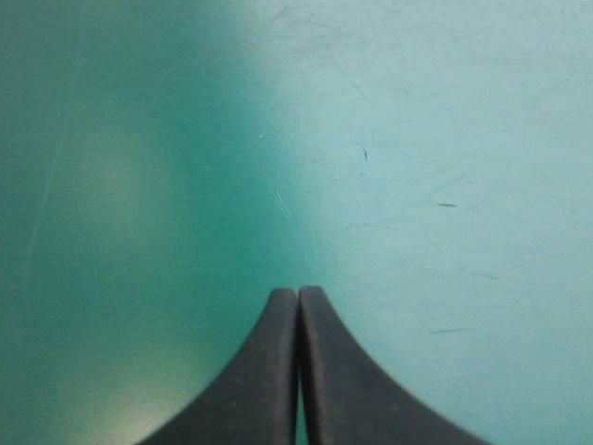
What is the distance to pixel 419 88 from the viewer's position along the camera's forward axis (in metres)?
0.267

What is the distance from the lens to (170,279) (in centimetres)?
24.5

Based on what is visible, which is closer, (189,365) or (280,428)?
(280,428)

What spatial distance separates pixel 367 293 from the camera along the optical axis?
230mm

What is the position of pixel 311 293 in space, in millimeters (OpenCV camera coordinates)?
(4, 17, 113)

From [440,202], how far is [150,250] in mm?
157

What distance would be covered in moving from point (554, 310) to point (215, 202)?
17.5 cm

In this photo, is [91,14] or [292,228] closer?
[292,228]

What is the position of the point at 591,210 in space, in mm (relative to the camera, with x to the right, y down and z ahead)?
(145, -6, 231)

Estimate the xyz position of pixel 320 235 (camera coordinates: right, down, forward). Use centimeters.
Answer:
(1.3, 0.7, 24.3)

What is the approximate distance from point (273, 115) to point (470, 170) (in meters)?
0.115

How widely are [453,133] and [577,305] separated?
0.339ft

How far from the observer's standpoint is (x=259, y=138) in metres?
0.268

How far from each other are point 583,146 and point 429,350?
0.440 ft

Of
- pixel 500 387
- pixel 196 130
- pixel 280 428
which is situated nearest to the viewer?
pixel 280 428

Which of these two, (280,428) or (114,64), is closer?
(280,428)

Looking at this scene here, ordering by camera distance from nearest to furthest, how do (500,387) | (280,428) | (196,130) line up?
(280,428) < (500,387) < (196,130)

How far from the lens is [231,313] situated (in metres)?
0.235

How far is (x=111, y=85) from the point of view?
296mm

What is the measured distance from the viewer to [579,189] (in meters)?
0.235

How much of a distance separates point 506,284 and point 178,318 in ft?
0.528

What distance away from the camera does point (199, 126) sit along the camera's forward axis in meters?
0.276

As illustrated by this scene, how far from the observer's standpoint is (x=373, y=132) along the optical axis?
260mm
